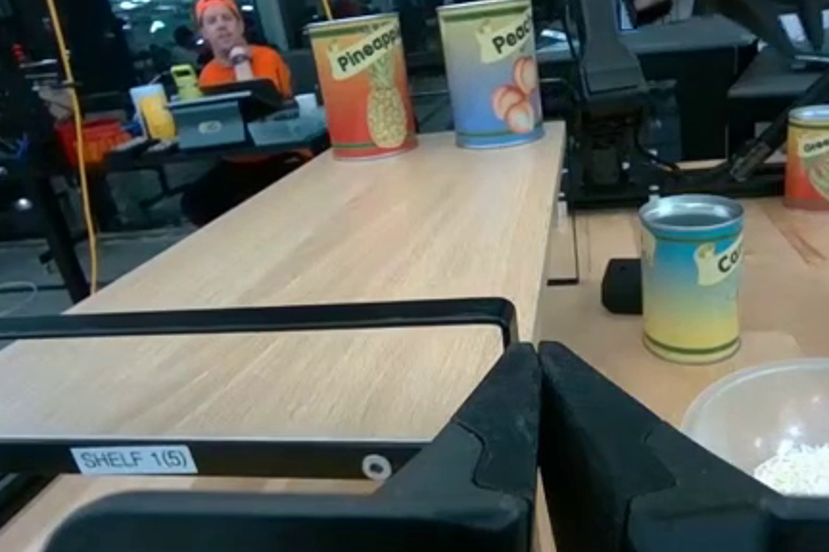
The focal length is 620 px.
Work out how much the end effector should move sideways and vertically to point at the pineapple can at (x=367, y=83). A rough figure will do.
left 3in and up 1in

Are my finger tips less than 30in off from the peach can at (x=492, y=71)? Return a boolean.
true

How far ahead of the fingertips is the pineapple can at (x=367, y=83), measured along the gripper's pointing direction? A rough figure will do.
14in

